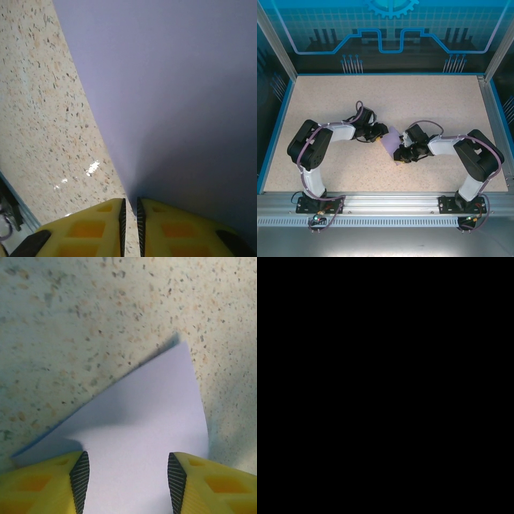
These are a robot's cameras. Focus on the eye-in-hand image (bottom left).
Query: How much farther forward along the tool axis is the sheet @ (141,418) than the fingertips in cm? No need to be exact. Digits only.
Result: 3
